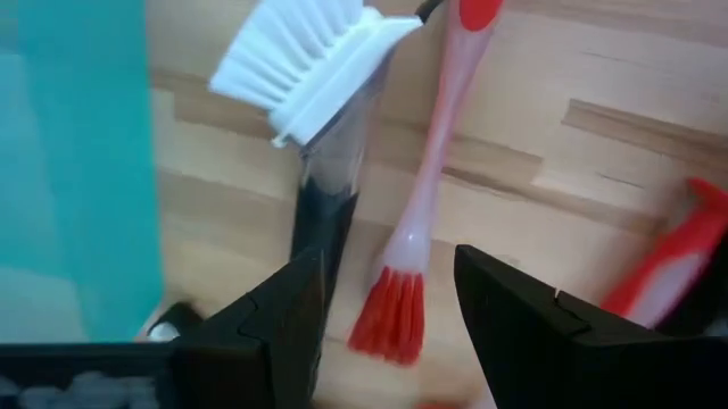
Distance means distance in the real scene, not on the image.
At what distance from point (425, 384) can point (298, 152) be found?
175mm

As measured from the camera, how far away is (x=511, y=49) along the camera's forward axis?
153mm

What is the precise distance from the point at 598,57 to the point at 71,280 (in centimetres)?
33.4

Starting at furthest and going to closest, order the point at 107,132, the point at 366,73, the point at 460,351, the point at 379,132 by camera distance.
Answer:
the point at 460,351 → the point at 107,132 → the point at 379,132 → the point at 366,73

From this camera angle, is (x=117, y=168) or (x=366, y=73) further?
(x=117, y=168)

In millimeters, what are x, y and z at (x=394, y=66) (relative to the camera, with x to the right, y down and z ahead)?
(14, -60, 163)

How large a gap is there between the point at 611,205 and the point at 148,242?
258 mm

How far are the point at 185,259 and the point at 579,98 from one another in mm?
231

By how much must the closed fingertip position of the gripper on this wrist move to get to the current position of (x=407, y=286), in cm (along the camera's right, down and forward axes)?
(1.1, 2.2, 6.6)

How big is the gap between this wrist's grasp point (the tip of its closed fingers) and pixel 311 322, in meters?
0.035

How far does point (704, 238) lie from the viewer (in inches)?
6.32

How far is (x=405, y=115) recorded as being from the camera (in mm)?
171

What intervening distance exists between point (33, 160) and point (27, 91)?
0.042 metres

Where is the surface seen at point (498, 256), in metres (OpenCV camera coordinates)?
(0.073, 0.029, 0.196)

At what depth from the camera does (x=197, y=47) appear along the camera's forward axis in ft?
0.564

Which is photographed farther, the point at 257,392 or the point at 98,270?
the point at 98,270

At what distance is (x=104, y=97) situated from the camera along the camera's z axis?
0.189 metres

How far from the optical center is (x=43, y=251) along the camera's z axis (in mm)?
243

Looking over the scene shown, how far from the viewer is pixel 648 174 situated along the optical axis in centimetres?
16.7

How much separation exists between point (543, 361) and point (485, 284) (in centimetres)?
2.3

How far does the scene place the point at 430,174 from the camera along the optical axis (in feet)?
0.555

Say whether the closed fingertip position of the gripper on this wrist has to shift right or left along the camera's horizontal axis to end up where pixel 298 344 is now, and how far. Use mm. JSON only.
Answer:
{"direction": "left", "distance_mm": 23}

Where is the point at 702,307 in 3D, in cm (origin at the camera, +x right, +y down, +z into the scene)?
(15.5, 4.8, 16.5)

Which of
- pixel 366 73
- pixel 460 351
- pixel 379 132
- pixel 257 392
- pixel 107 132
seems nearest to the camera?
pixel 257 392

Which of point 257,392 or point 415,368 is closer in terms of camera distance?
point 257,392

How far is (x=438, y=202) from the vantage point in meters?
0.188

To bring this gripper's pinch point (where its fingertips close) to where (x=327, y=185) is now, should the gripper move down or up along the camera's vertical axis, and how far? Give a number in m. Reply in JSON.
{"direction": "up", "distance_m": 0.026}
